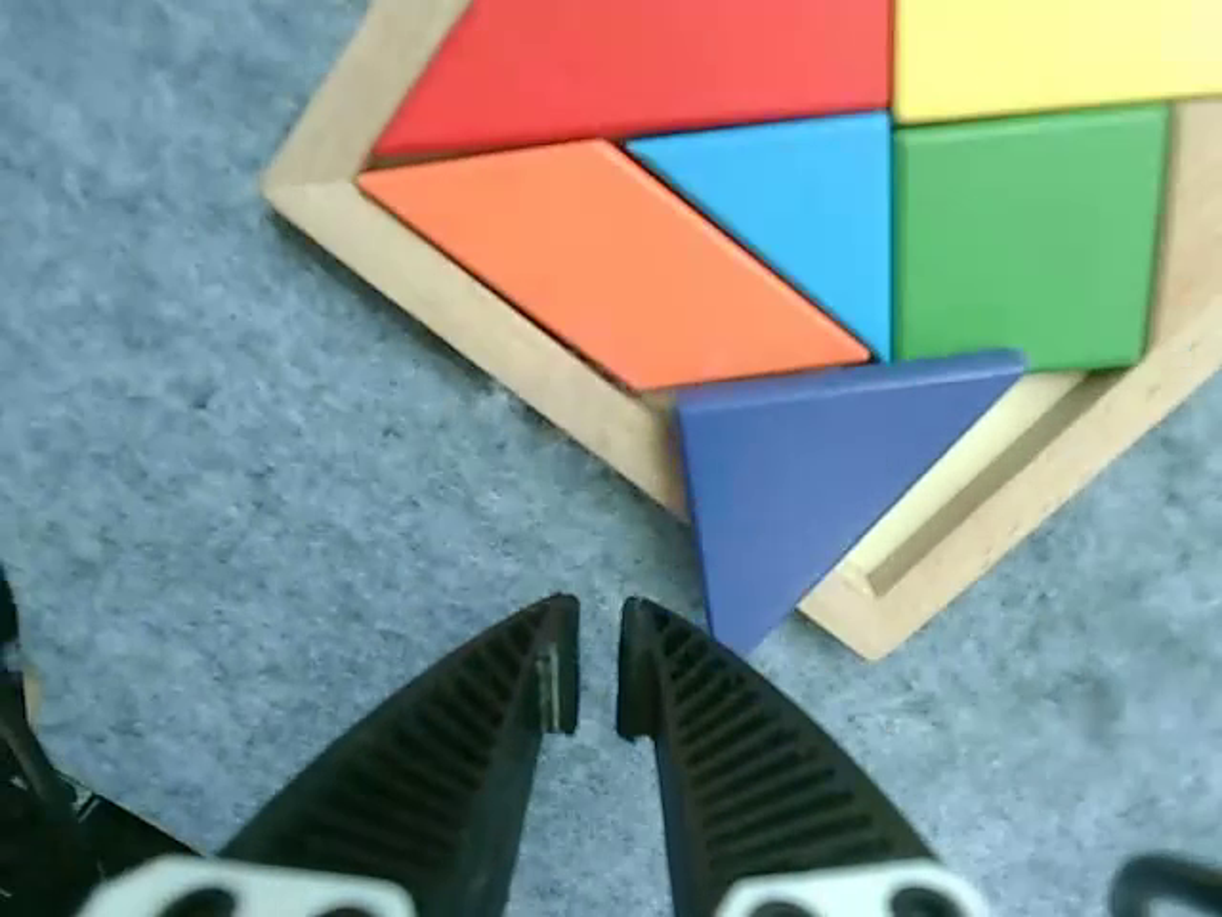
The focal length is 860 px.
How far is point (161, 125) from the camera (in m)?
0.123
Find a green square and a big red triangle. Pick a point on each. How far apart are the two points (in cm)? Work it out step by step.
Green square: at (1024, 214), depth ≈ 11.6 cm
Big red triangle: at (527, 71), depth ≈ 11.1 cm
Gap across the image ≈ 6.8 cm
Depth gap = 11.6 − 11.1 = 0.5 cm
Total distance = √(gap across the image² + depth gap²) = √(6.8² + 0.5²) = 6.8 cm
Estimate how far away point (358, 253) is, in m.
0.122
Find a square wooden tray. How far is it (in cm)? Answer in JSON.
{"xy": [1062, 425], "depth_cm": 13.0}
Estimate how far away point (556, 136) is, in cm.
11.4
